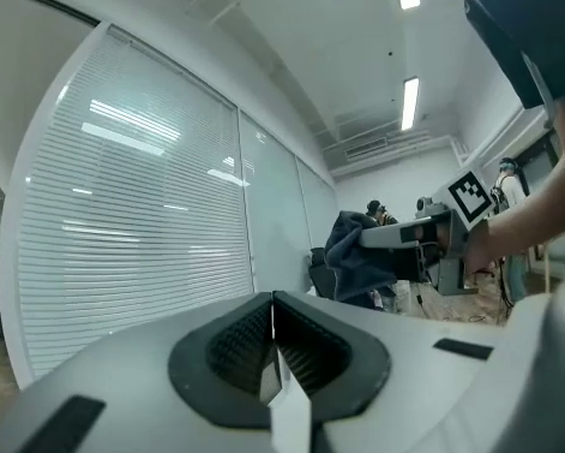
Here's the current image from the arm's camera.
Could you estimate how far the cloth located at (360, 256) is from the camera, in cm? about 25 cm
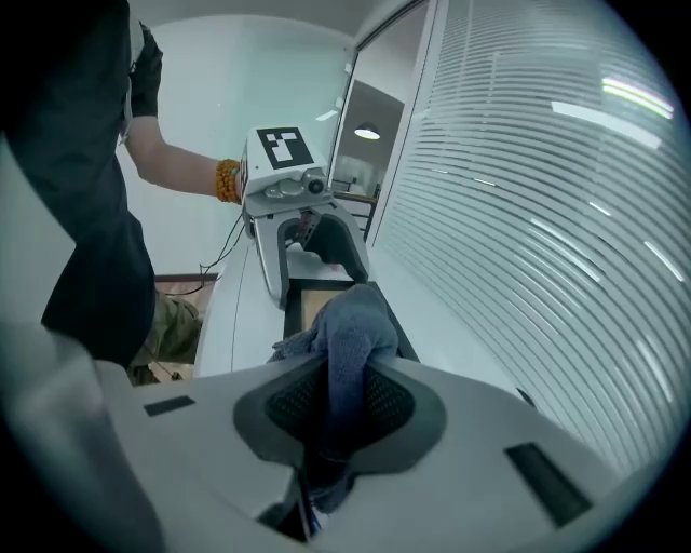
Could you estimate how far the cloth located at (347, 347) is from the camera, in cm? about 9 cm
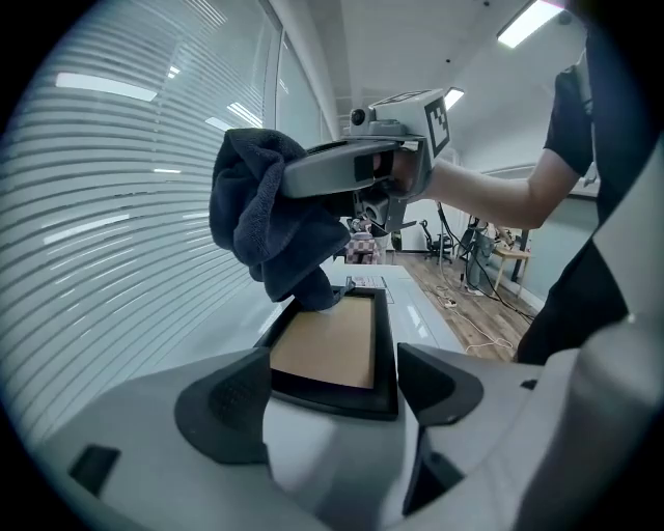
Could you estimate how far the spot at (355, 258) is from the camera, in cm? about 189 cm
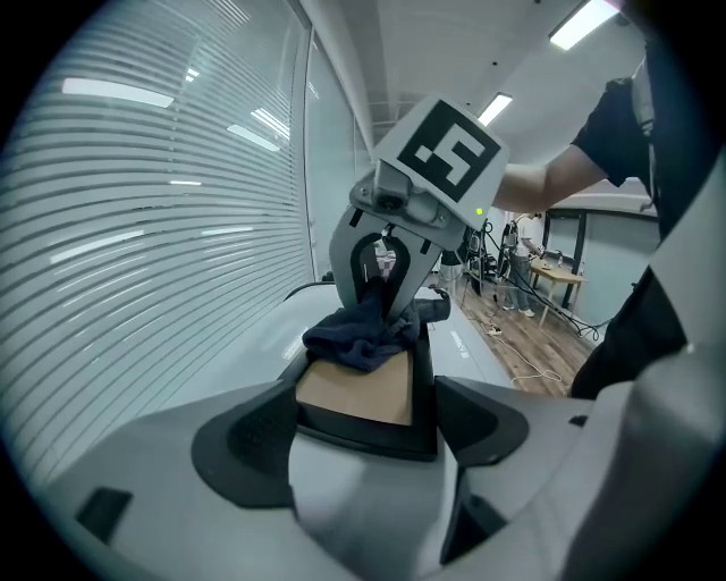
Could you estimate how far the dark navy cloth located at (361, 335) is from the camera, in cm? about 13 cm
